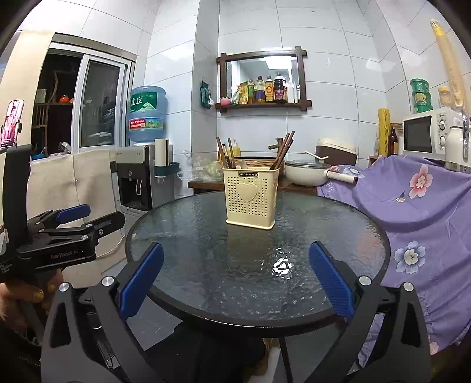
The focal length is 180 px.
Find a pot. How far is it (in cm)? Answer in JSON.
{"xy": [301, 173], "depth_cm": 93.7}
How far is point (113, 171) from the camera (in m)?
1.067
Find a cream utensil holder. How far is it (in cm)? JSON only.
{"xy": [250, 189], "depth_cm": 46.1}
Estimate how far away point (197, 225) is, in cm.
50.6
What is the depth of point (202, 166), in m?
1.180
